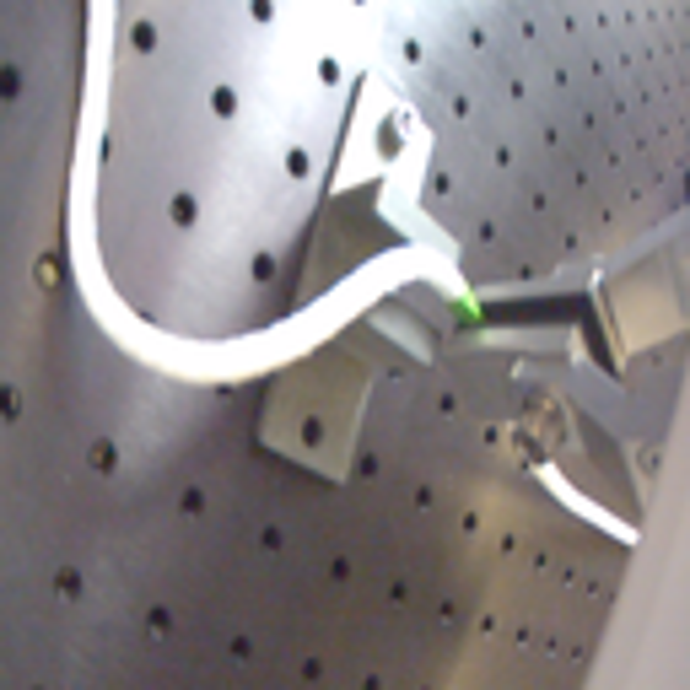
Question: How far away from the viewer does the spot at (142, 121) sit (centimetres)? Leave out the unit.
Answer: 12.4

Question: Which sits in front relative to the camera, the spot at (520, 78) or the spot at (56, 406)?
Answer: spot at (56, 406)

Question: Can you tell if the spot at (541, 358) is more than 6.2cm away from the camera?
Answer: yes

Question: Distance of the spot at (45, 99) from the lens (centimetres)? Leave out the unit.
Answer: 11.1

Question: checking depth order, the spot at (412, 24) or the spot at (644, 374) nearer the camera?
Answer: spot at (412, 24)

